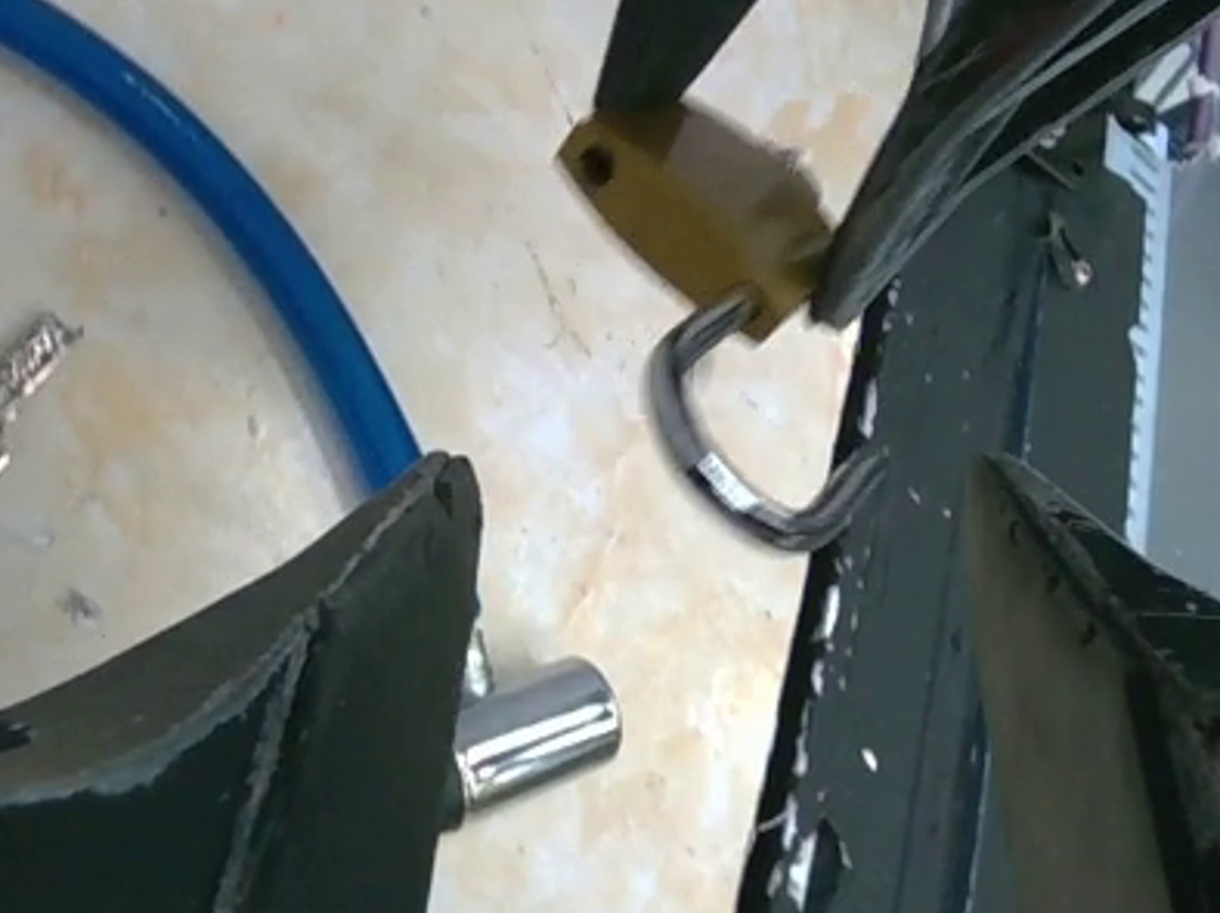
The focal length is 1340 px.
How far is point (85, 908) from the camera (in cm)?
5.8
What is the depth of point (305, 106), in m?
0.308
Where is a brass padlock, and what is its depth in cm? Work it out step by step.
Location: (704, 199)
Edges: (624, 113), (806, 295)
Apparent size = √((806 - 624)² + (295 - 113)²) = 257 px
Real size ≈ 3.4 cm
Depth = focal length · real size / apparent size = 1340 · 3.4 / 257 = 17.7 cm
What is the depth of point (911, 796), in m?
0.357
